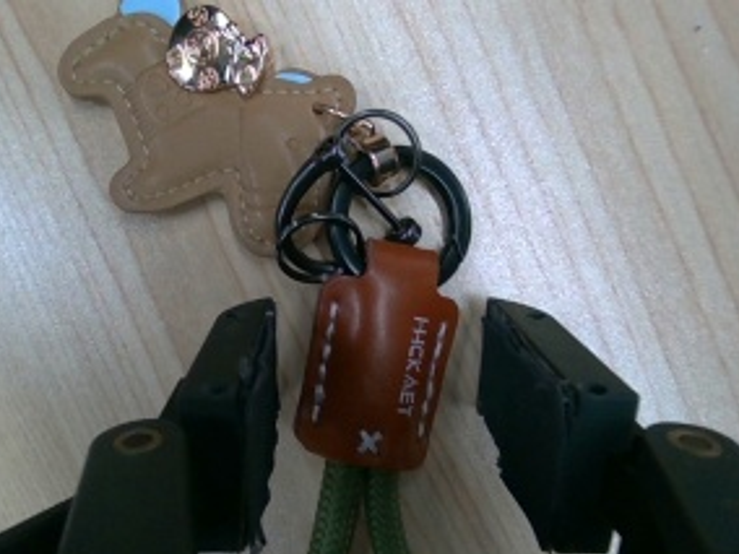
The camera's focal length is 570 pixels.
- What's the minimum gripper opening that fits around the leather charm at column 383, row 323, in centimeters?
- 2.4 centimeters
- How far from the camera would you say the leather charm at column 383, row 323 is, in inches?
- 3.9 inches
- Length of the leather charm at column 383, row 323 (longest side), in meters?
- 0.039 meters
